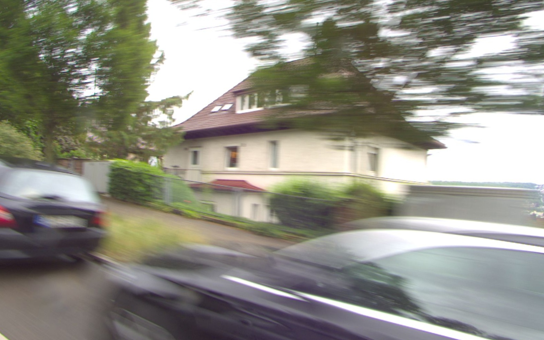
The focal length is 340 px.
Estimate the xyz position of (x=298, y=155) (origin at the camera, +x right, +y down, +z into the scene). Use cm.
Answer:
(113, -61, 1474)

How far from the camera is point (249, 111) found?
18.5m

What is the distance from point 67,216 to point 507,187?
7092 mm

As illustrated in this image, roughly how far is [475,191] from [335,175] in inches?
290

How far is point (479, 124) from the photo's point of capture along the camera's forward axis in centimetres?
389

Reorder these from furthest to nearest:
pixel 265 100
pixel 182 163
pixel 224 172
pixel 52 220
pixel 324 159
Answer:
pixel 182 163, pixel 224 172, pixel 324 159, pixel 265 100, pixel 52 220

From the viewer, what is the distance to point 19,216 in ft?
12.6

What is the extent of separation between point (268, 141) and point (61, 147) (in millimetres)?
14146

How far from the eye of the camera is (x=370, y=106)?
14.2ft

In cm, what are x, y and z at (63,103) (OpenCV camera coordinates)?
(-468, -144, 750)

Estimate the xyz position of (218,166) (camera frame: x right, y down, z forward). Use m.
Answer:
(-2.87, -0.16, 18.16)

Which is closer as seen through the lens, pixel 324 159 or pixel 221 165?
pixel 324 159

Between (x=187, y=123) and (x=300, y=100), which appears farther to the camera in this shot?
(x=187, y=123)

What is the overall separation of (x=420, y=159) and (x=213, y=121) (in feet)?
38.1

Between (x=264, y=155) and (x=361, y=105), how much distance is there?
1191 centimetres

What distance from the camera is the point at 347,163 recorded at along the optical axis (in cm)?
1319

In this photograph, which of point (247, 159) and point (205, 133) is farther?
point (205, 133)

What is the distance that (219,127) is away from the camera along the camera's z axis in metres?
17.0

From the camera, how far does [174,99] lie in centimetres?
1761

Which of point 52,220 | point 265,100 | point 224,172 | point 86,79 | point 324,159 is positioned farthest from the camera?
point 224,172

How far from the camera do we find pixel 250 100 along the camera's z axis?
5388mm

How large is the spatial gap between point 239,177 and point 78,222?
497 inches

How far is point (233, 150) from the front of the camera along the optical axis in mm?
19950
